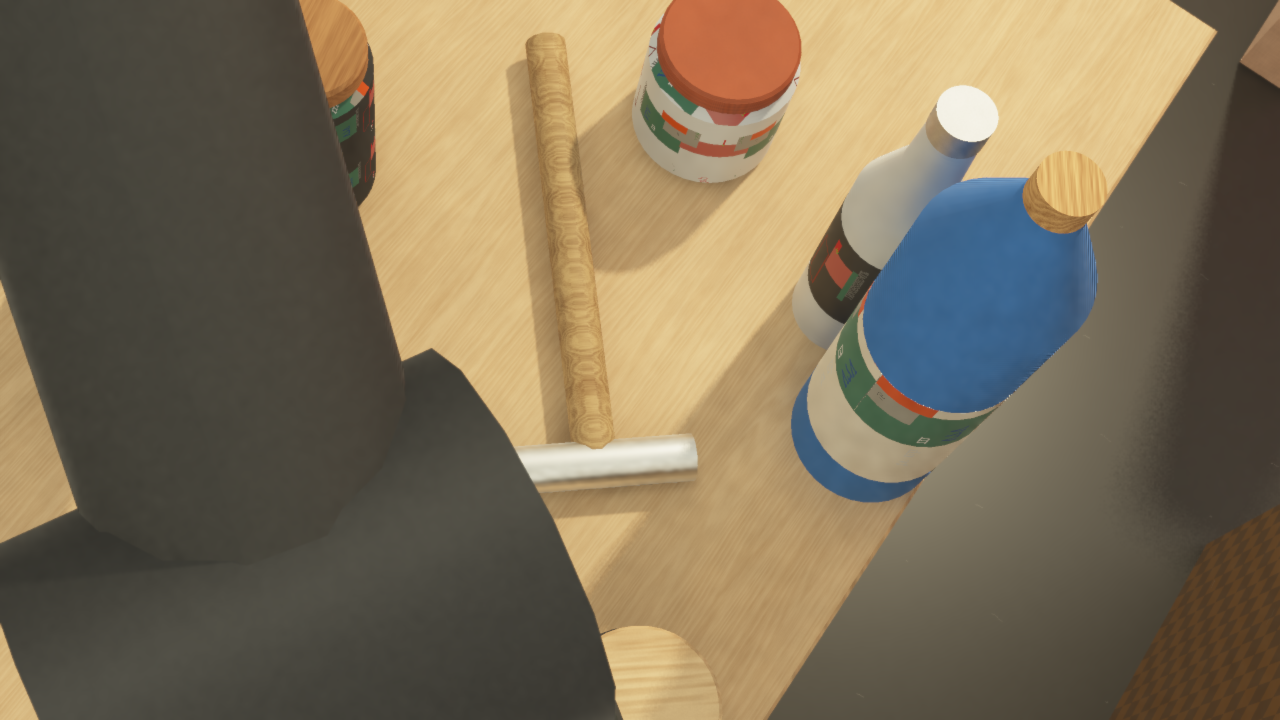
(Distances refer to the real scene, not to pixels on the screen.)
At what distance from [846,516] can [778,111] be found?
0.235 meters

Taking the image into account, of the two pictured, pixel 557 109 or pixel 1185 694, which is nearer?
pixel 557 109

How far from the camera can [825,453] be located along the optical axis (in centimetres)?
88.8

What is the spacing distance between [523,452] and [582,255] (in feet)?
0.410

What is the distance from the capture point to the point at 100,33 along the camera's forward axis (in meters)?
0.324

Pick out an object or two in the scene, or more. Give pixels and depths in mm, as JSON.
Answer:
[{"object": "hammer", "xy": [580, 312], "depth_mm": 910}]

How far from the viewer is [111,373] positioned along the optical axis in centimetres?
34.0

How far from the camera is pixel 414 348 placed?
3.001 feet

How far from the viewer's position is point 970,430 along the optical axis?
81.9cm

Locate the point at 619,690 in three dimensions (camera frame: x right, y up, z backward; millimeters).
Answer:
(-10, -156, -756)

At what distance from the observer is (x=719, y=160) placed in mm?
948

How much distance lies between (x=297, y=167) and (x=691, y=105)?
57.8 centimetres

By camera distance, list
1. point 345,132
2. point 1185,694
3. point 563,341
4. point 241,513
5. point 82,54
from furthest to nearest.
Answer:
1. point 1185,694
2. point 563,341
3. point 345,132
4. point 241,513
5. point 82,54

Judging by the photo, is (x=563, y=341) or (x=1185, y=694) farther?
(x=1185, y=694)

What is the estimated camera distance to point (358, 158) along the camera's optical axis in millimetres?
884

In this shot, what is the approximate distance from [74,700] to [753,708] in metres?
0.577

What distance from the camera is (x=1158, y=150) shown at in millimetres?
1794

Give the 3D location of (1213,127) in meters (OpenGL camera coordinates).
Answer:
(0.651, 0.264, -1.817)
